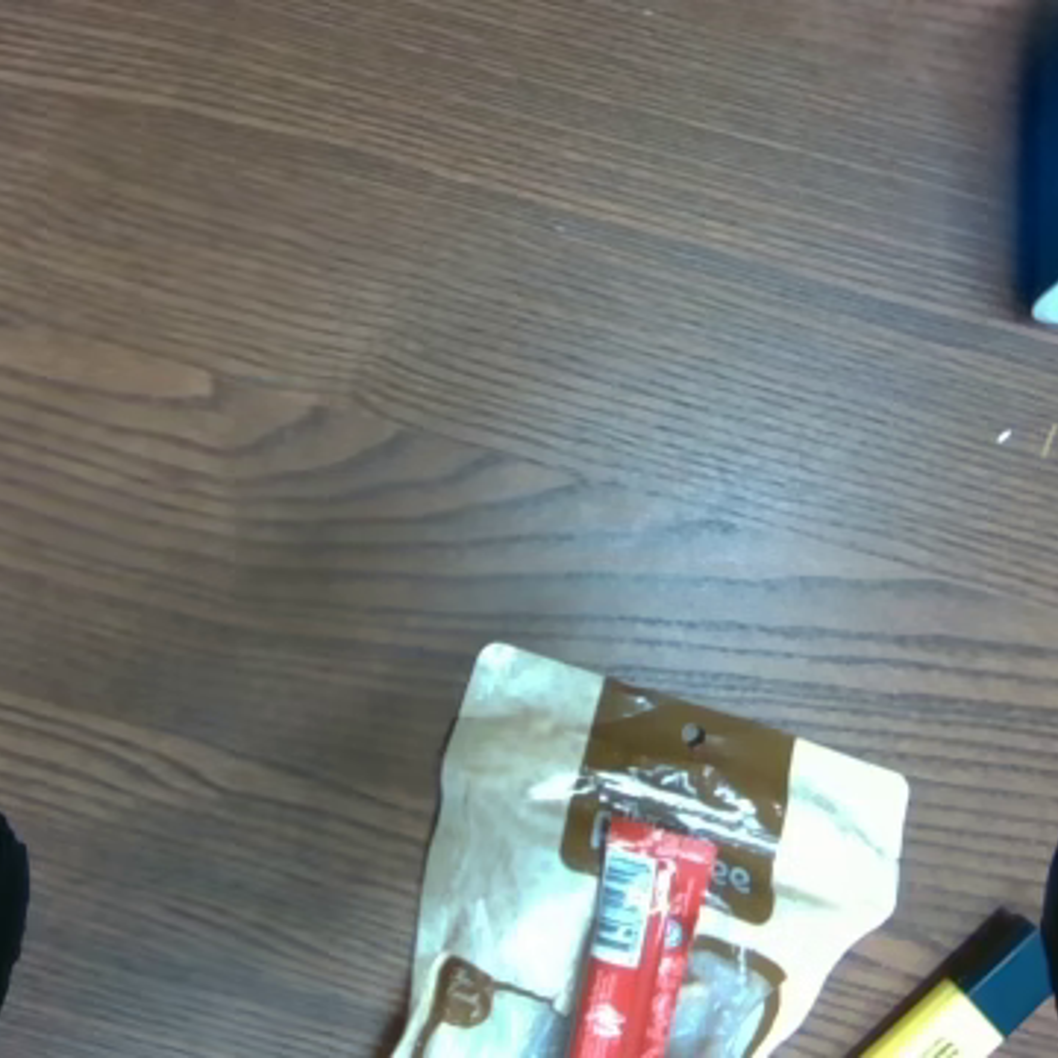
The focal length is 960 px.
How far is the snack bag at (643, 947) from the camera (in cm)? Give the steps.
True size ≈ 3.0 cm
Edges: (592, 937), (687, 956)
Size in the image = √((687 - 592)² + (956 - 937)²) = 97 px
Distance = focal length × true size / size in the image = 960 × 3.0 / 97 = 29.7 cm
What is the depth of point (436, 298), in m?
0.332
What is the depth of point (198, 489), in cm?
32.7
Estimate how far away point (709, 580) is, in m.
0.331
